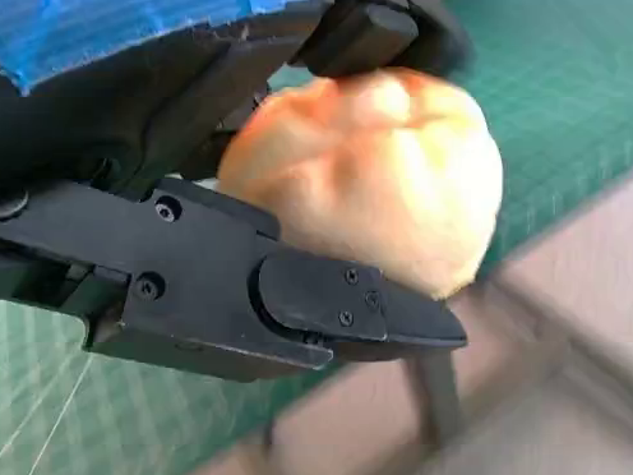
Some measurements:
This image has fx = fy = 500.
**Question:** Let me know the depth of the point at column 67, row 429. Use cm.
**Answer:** 13.3 centimeters

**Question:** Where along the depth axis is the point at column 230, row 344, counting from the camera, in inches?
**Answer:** 2.9 inches

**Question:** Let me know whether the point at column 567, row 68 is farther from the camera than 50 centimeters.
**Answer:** nope

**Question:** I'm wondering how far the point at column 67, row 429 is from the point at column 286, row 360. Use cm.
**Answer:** 8.8 centimeters

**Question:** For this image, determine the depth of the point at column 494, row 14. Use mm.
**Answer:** 242 millimeters

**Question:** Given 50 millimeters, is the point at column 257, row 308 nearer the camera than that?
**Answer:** nope

